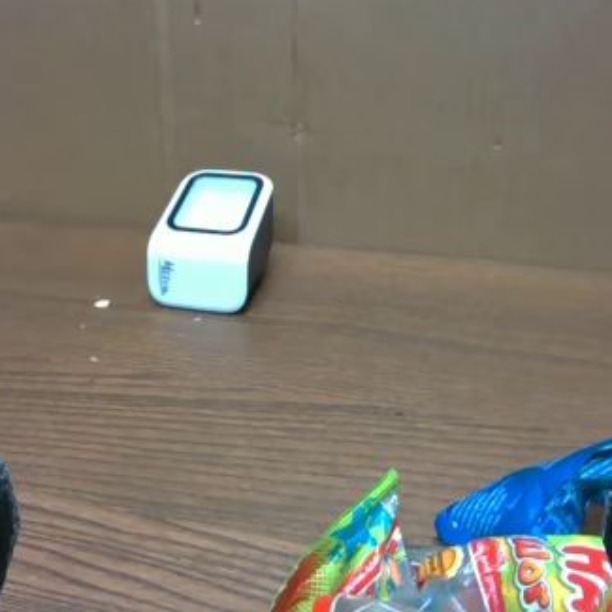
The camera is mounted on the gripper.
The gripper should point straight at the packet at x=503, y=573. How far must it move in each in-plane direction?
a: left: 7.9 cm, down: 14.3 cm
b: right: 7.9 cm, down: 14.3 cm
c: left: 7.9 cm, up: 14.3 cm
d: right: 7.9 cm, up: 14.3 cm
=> b: right: 7.9 cm, down: 14.3 cm
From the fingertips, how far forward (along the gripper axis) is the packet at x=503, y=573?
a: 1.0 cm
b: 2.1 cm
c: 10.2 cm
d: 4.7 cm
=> c: 10.2 cm
